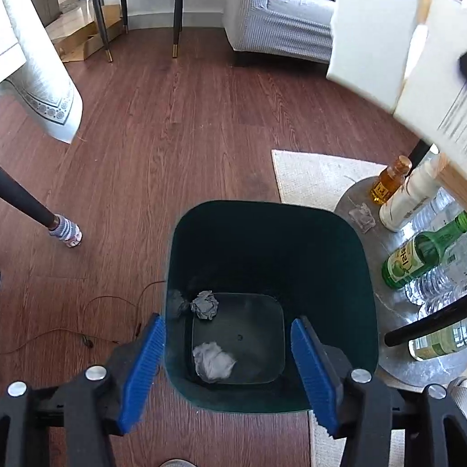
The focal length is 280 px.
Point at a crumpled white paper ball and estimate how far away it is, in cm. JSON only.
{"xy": [212, 360], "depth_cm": 47.2}
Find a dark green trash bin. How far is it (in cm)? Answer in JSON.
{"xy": [359, 311], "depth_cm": 29.0}
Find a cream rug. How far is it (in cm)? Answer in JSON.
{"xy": [314, 170], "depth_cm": 72.2}
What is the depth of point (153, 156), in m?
0.69
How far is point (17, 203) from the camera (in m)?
0.37
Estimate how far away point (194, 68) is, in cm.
93.3
